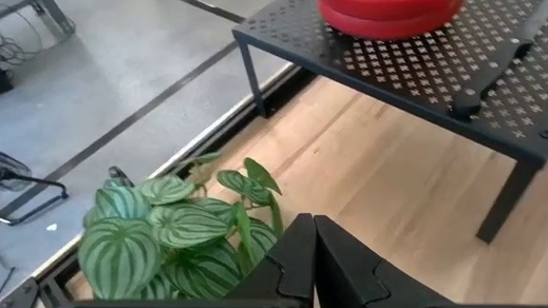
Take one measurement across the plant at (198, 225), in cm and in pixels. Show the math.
Physical size: about 17.7 cm
Endpoints: (85, 228), (282, 224)
Size in the image = sqrt((282 - 85)^2 + (228 - 224)^2) = 197 px
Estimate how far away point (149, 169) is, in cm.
163.2
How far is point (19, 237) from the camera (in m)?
1.509
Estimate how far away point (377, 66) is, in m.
0.304
